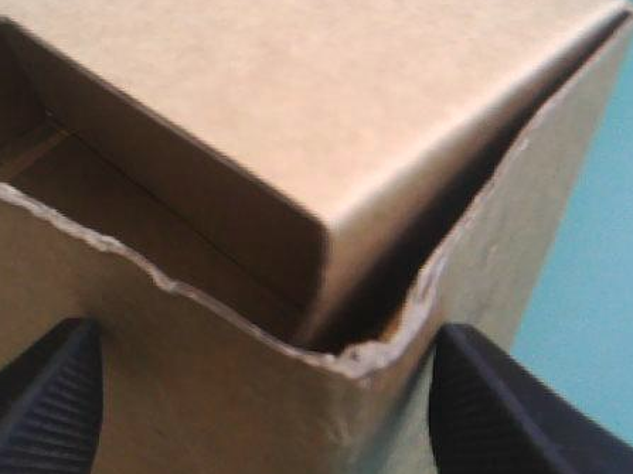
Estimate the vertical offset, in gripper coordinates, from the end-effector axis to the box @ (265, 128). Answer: up 0.042m
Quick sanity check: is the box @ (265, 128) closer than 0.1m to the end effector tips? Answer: yep
